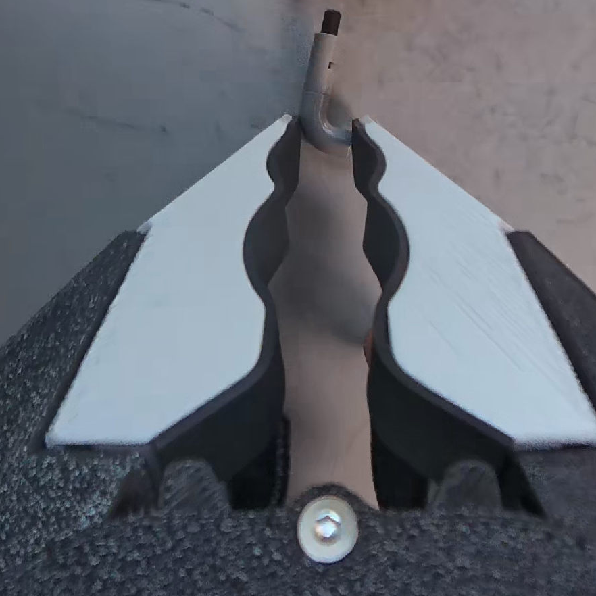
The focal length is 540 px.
the spot at column 399, row 368 camera range	7.5 cm
the spot at column 470, row 94 range from camera	14.9 cm
the spot at column 307, row 323/the spot at column 591, row 338 closer to camera	the spot at column 591, row 338
the spot at column 144, row 406 observed depth	7.3 cm
